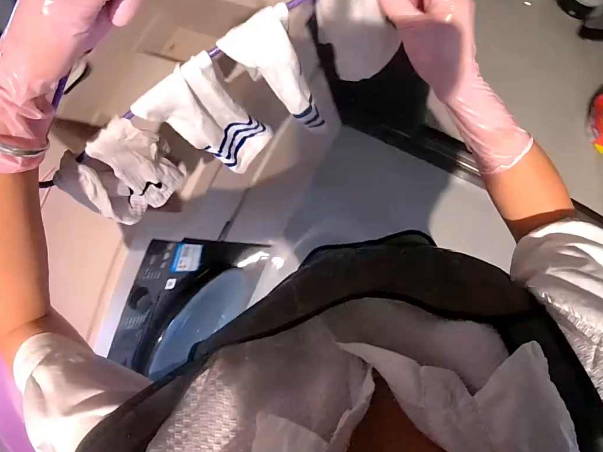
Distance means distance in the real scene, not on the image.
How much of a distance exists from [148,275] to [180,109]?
0.508 meters

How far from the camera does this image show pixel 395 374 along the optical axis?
18.9cm

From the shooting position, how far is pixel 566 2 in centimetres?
120.7

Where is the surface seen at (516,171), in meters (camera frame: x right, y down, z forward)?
(0.195, -0.045, 0.282)

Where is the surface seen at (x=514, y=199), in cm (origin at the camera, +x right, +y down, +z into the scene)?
(20.1, -2.0, 29.7)

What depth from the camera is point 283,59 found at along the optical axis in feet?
0.870

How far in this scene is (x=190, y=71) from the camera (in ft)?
0.809

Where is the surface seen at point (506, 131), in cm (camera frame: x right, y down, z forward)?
(17.5, -7.9, 26.5)

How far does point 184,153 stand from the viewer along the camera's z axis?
2.153 feet

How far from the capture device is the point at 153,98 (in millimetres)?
253

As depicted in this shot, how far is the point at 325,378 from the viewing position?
22.1 centimetres

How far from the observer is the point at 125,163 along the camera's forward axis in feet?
0.980

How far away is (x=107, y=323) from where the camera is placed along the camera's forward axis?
0.582m
